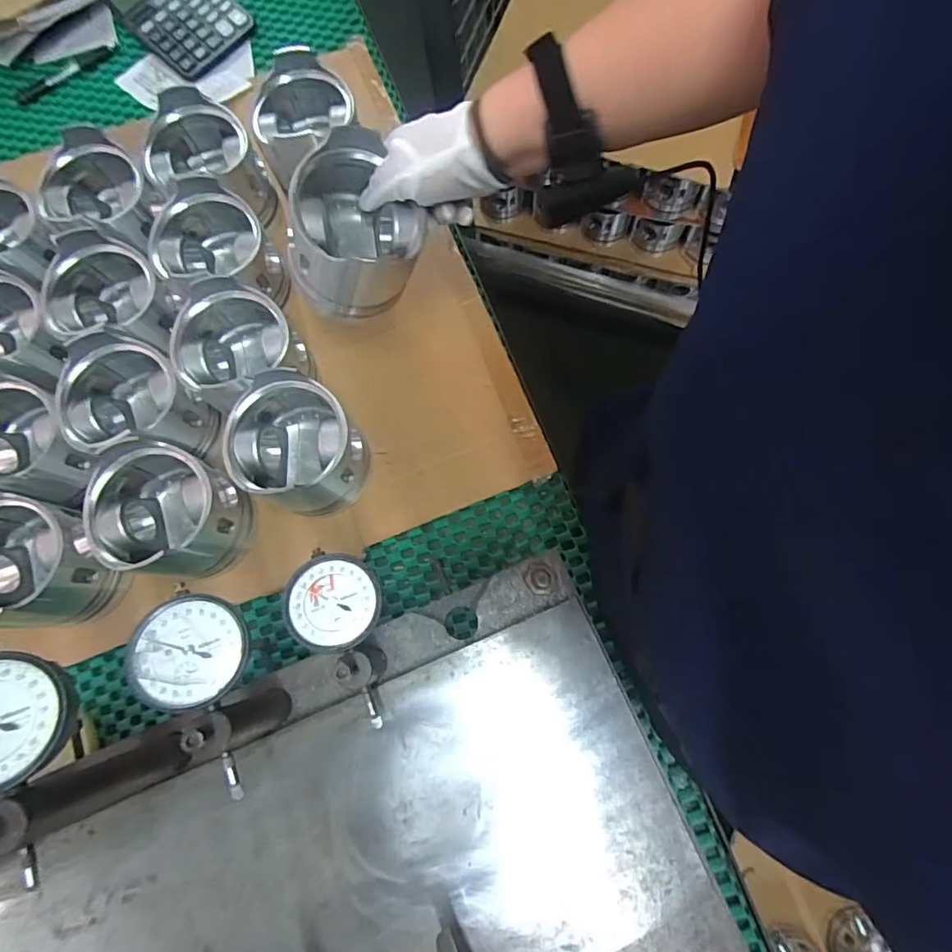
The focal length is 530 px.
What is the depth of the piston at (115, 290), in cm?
50.0
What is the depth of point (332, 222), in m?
0.38
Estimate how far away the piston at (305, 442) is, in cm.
46.8
